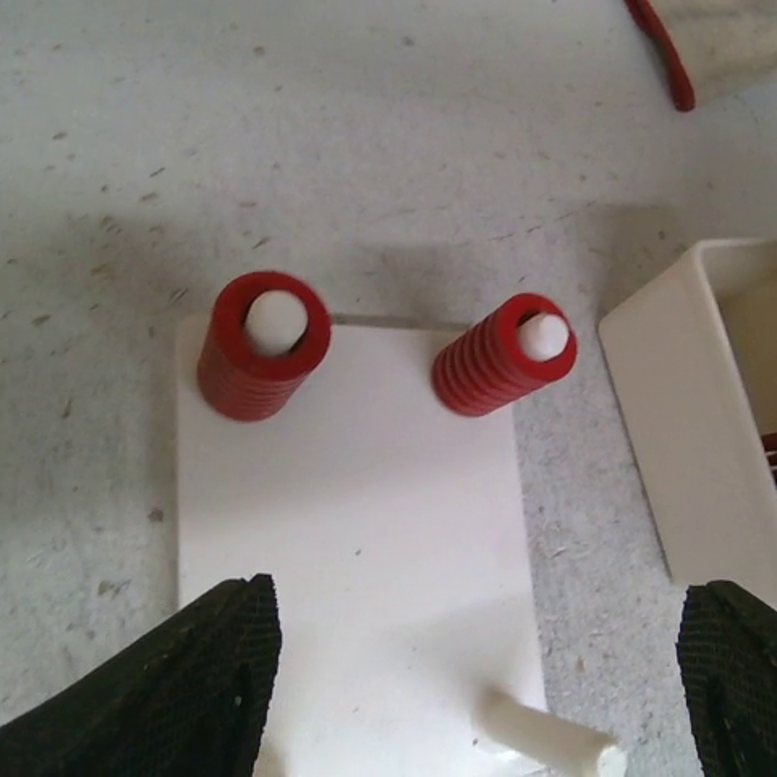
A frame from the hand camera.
In the wrist cam view, is the bare peg up or down from where the gripper points, and by how much? Give it in inches. No need to be exact. Answer in a sentence.
Jog 4 inches down.
how far left or right do the fingers have to go to be in line with the white base plate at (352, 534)
Give it in inches. No need to be exact. Tell me briefly.
About 2 inches to the left.
Left or right of the claw is the bare peg? Tell me briefly.
Looks like right.
